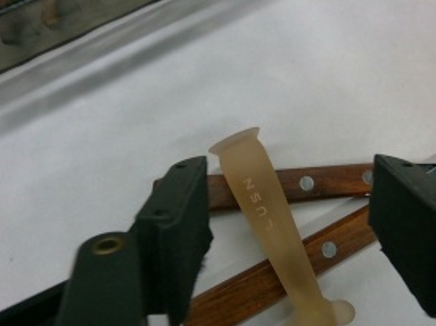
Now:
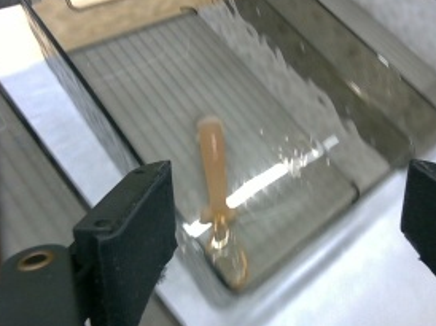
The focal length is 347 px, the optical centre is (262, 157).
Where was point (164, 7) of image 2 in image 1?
out of view
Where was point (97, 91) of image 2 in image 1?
out of view
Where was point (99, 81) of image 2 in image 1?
out of view
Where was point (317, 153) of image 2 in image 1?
out of view
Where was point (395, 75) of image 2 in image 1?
out of view
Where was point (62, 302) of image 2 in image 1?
on the gripper
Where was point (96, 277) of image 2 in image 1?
on the gripper
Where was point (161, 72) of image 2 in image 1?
out of view
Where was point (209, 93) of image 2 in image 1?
out of view
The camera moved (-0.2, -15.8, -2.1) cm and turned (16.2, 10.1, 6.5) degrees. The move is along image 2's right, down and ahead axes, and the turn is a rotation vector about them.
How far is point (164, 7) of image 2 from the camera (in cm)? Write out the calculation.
In image 1: out of view, so can't triangulate
Depth by eye: about 33.2 cm
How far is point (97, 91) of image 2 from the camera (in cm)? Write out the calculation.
In image 1: out of view, so can't triangulate
Depth by eye: about 28.2 cm
